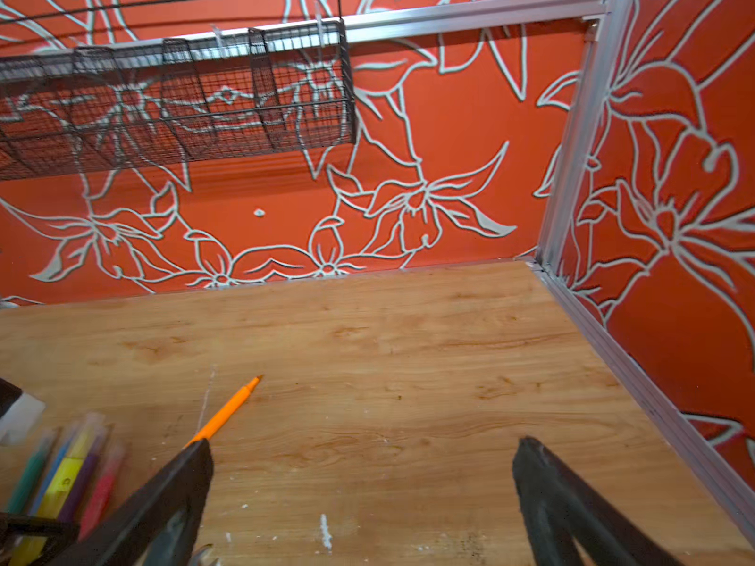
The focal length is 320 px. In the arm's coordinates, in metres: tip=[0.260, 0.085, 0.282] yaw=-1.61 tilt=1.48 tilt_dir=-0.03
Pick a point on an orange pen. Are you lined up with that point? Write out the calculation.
Orange pen: pixel (239, 397)
Going straight down, the gripper lands: below the picture
Error right in the picture ≈ -0.198 m
Error up in the picture ≈ 0.228 m
Picture right, in the arm's axes = (cos(yaw), sin(yaw)) = (cos(-1.61), sin(-1.61)) = (-0.039, -0.999)
Picture up, in the arm's axes = (-sin(yaw), cos(yaw)) = (0.999, -0.039)
Move = error right × picture right + error up × picture up = -0.198 × (-0.039, -0.999) + 0.228 × (0.999, -0.039) = (0.235, 0.189) m
Goal = tip + move = (0.260, 0.085) + (0.235, 0.189) = (0.495, 0.274) m
Distance to move = √(0.235² + 0.189²) = 0.302 m
Lined up (within 0.02 m)? 0.302 ≥ 0.02, so no
